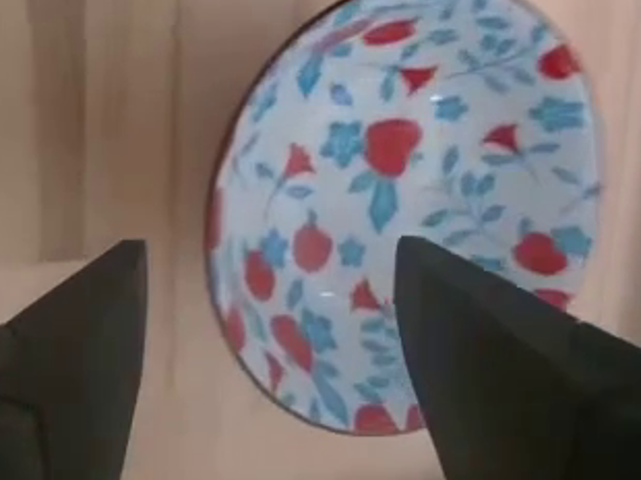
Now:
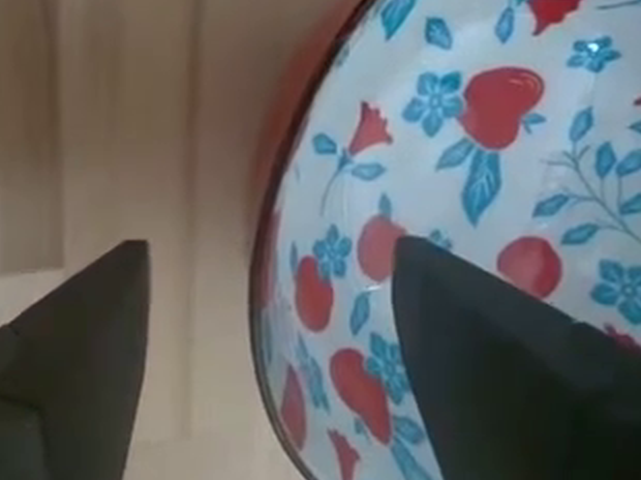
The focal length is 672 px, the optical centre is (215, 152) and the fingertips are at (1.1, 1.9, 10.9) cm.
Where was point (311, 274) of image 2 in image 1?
[257, 263]
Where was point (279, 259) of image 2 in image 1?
[233, 245]
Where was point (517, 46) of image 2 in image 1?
[398, 104]
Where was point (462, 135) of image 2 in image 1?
[365, 167]
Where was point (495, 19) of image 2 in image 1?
[379, 85]
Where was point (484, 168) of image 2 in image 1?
[384, 191]
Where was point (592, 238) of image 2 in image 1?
[465, 240]
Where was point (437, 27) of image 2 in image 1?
[339, 91]
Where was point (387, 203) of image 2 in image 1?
[314, 215]
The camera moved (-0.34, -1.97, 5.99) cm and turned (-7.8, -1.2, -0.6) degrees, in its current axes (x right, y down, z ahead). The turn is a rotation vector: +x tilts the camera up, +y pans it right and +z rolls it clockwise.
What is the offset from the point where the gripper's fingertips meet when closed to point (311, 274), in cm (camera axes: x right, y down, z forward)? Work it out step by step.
Same point in image 1: (257, 263)
Lens distortion: small
Without the rotation = (257, 263) rotated by (7.8, 1.2, 0.6) degrees = (270, 171)
Shift in y = 171 − 274 = -103 px
Pixels from centre = 171 − 152 = 19 px
Depth = (focal length × move down − pixels from centre × move ahead) ÷ shift = (672 × (-1.97) − 19 × 5.99) ÷ (-103) = (-1323.84 − 113.81) ÷ (-103) = -1437.65 ÷ (-103) = 14.0 cm
Right of the camera = (x − centre x) × depth ÷ focal length = (311 − 215) × 14.0 ÷ 672 = 2.0 cm
Down from the camera = (y − centre y) × depth ÷ focal length = (274 − 152) × 14.0 ÷ 672 = 2.5 cm
Offset = (right, down, depth) − fingertips = (2.0, 2.5, 14.0) − (1.1, 1.9, 10.9) = (0.9, 0.6, 3.1) cm
Would closing now pinch that exact spot? no
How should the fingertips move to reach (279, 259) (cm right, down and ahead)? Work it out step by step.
Same point in image 1: (233, 245)
Lens distortion: small
Without the rotation = (233, 245) rotated by (7.8, 1.2, 0.6) degrees = (246, 153)
Shift in y = 153 − 259 = -106 px
Pixels from centre = 153 − 152 = 1 px
Depth = (focal length × move down − pixels from centre × move ahead) ÷ shift = (672 × (-1.97) − 1 × 5.99) ÷ (-106) = (-1323.84 − 5.99) ÷ (-106) = -1329.83 ÷ (-106) = 12.5 cm
Right of the camera = (x − centre x) × depth ÷ focal length = (279 − 215) × 12.5 ÷ 672 = 1.2 cm
Down from the camera = (y − centre y) × depth ÷ focal length = (259 − 152) × 12.5 ÷ 672 = 2.0 cm
Offset = (right, down, depth) − fingertips = (1.2, 2.0, 12.5) − (1.1, 1.9, 10.9) = (0.1, 0.1, 1.6) cm
Would closing now pinch that exact spot? maybe
